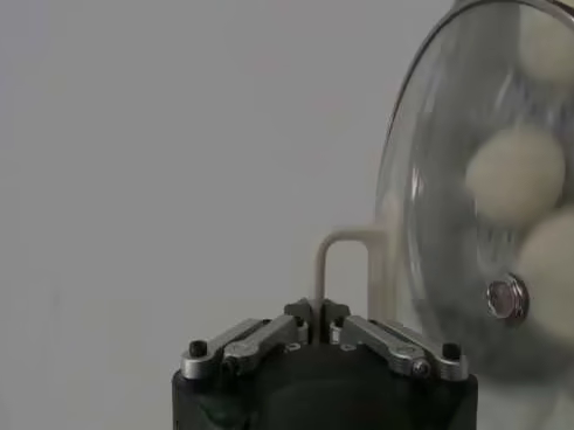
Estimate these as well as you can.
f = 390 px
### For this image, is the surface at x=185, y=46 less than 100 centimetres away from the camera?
yep

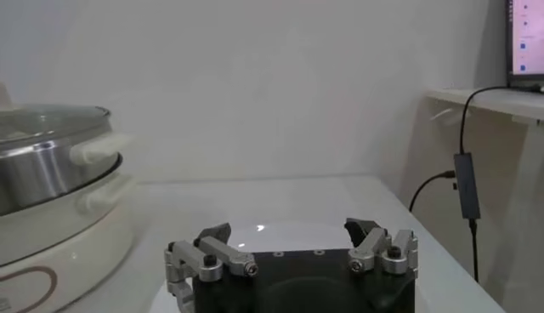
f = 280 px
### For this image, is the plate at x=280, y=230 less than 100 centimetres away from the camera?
yep

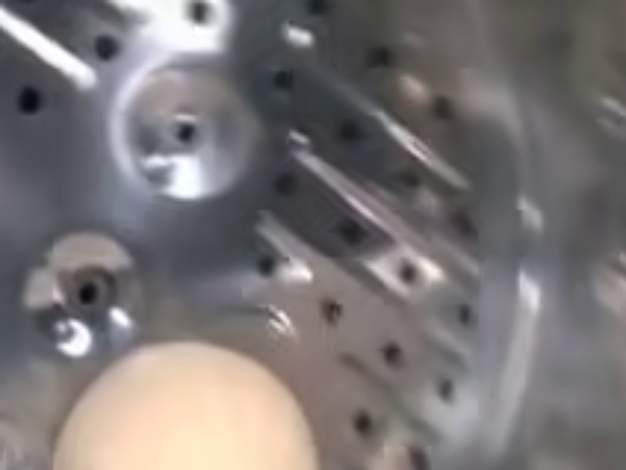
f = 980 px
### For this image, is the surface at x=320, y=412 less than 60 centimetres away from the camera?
yep

